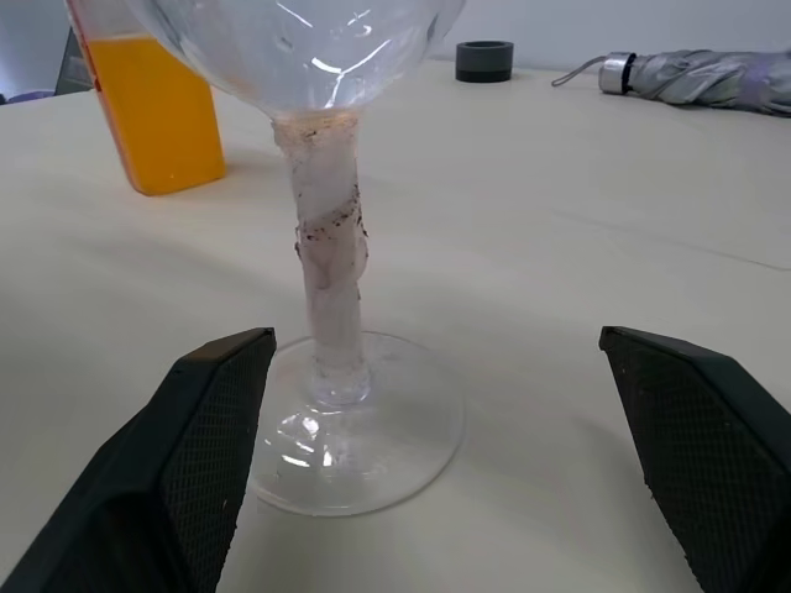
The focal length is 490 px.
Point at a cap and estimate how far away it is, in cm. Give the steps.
Location: (482, 61)
Edge pixels: (456, 61), (512, 61)
Span in the image = 512 - 456 = 56 px
Actual span ≈ 6.2 cm
Depth = focal length * actual span / span in the image = 490 * 6.2 / 56 = 54.2 cm
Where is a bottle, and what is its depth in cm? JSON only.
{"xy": [157, 104], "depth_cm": 27.6}
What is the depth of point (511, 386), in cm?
14.6
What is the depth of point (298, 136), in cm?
8.9
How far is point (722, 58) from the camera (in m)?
0.406
